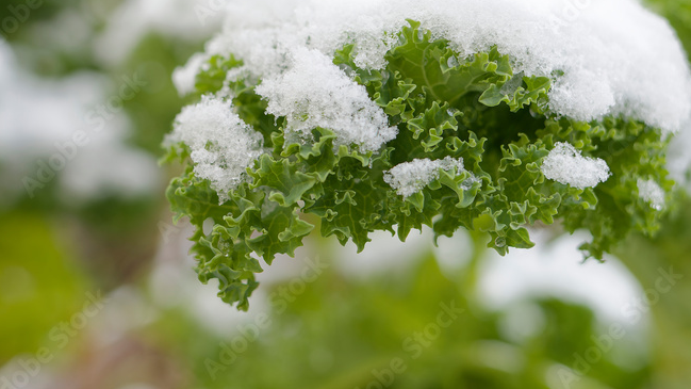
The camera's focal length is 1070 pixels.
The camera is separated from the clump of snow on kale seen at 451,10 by 28.4 centimeters.
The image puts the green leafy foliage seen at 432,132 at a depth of 27.8 centimeters.
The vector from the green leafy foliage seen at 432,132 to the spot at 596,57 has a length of 5.4 centimeters.
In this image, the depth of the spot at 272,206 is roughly 28.8 centimeters.
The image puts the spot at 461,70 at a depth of 28.1 centimeters.
